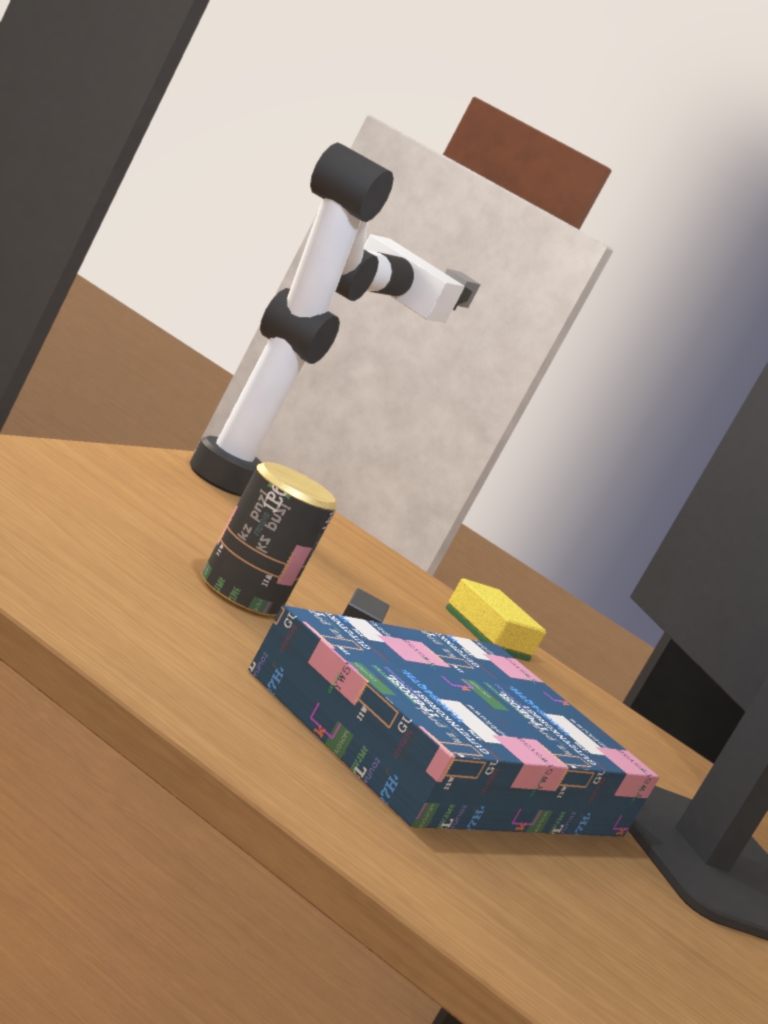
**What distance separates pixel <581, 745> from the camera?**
Approximately 1.31 m

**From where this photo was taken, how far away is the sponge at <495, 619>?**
Approximately 1.67 m

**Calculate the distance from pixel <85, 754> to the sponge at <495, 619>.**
Approximately 1.48 m

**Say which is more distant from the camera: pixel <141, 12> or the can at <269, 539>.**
Pixel <141, 12>

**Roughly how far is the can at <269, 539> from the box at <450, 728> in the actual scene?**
Approximately 0.27 m

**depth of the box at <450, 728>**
Approximately 1.19 m

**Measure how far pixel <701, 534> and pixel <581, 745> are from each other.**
Approximately 0.33 m

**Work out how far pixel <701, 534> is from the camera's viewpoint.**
Approximately 1.57 m

